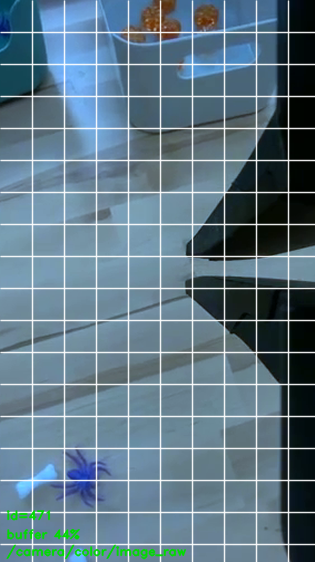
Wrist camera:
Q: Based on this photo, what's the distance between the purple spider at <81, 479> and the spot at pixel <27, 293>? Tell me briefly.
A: 127 millimeters
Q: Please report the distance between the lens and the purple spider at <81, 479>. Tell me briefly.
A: Depth: 206 millimeters.
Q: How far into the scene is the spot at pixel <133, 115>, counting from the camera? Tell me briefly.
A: I'd say 295 millimeters.
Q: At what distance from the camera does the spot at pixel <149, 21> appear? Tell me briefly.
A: It's roughly 339 millimeters from the lens.
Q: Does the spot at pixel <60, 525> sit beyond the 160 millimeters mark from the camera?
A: yes
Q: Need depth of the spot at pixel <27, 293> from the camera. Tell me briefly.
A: Depth: 253 millimeters.
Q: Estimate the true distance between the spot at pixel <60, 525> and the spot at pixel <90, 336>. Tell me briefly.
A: Looks like 112 millimeters.
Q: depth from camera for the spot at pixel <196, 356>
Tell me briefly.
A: Close to 233 millimeters.
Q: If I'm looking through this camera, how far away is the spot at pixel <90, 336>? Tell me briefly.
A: The camera is 240 millimeters from the spot at pixel <90, 336>.
